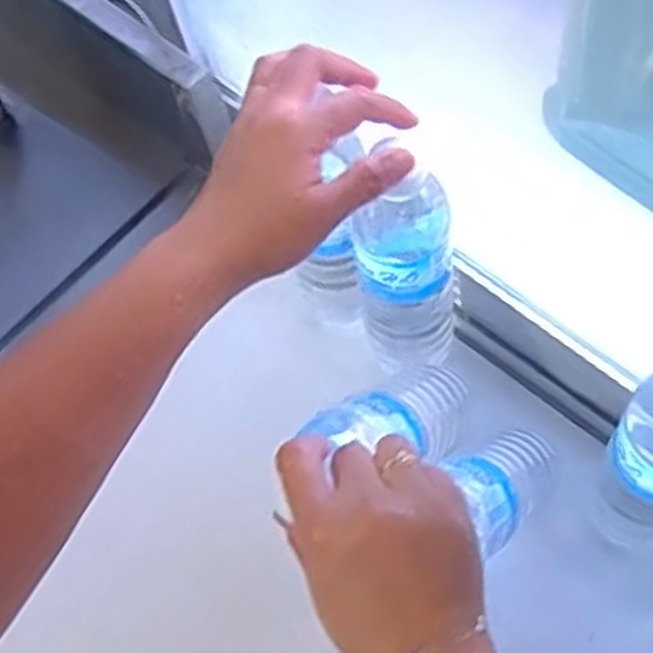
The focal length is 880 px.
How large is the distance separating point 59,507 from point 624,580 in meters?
0.352

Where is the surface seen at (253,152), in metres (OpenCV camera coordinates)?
(-0.034, -0.083, 0.451)

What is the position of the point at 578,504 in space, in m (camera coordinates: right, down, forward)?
(0.168, 0.119, 0.564)

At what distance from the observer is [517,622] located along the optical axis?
544 millimetres

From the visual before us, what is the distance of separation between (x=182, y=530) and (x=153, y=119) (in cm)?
39.7

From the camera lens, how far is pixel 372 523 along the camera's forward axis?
0.367m

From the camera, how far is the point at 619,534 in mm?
550

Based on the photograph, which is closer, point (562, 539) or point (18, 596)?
point (18, 596)

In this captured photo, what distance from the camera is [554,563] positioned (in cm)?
55.5

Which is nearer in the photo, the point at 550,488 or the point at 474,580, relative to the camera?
the point at 474,580

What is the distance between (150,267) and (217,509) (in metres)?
0.253

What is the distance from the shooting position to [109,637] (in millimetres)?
585

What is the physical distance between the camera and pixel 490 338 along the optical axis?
630 mm

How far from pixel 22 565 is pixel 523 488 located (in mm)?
274

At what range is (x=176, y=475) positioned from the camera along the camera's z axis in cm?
62.4

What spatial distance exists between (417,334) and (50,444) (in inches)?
12.77

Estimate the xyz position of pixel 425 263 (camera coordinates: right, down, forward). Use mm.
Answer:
(59, -36, 517)

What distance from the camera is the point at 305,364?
0.653 metres

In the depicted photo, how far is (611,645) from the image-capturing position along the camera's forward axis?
525 mm

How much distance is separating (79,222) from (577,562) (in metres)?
0.516
